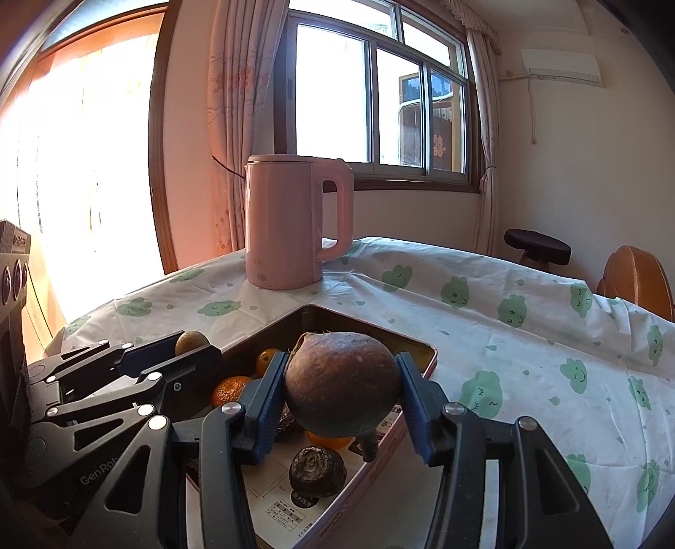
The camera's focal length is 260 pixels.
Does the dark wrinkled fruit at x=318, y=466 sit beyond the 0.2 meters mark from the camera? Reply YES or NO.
NO

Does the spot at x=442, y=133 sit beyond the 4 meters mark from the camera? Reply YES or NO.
NO

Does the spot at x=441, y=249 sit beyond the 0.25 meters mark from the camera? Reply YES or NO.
YES

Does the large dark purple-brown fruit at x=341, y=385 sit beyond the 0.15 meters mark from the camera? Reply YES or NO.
NO

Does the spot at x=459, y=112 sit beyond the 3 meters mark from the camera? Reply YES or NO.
NO

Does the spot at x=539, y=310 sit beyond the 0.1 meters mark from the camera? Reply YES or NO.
YES

